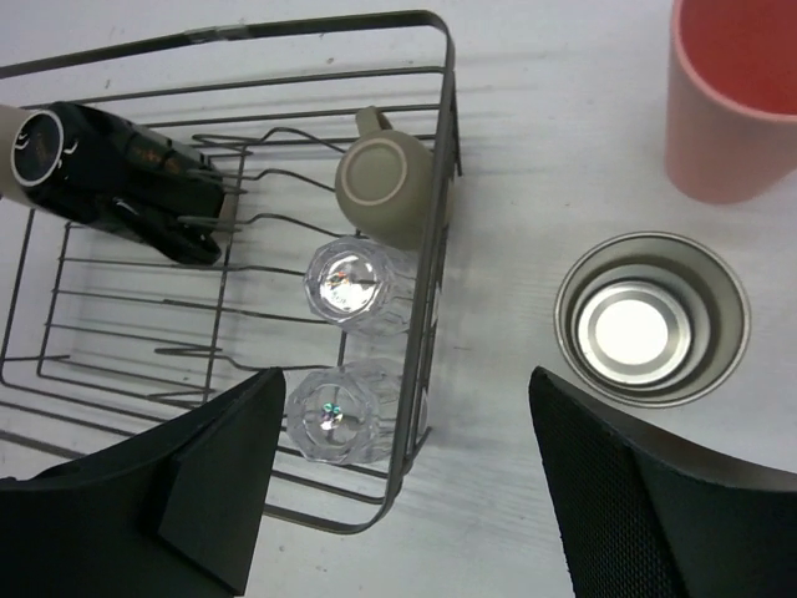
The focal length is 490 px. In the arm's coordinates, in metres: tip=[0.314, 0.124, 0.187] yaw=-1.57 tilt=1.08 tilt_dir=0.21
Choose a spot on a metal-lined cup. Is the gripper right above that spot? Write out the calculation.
Metal-lined cup: at (651, 322)
Spot straight below the gripper: (504, 376)
Offset right in the image ≈ 0.085 m
Offset up in the image ≈ 0.030 m
Image right, in the arm's axes = (cos(yaw), sin(yaw)) = (cos(-1.57), sin(-1.57)) = (0.001, -1.000)
Image up, in the arm's axes = (-sin(yaw), cos(yaw)) = (1.000, 0.001)
Move = offset right × image right + offset up × image up = 0.085 × (0.001, -1.000) + 0.030 × (1.000, 0.001) = (0.030, -0.085) m
New position = tip + move = (0.314, 0.124) + (0.030, -0.085) = (0.344, 0.039) m
Distance to move = √(0.030² + (-0.085)²) = 0.090 m
Lined up (within 0.02 m)? 0.090 ≥ 0.02, so no
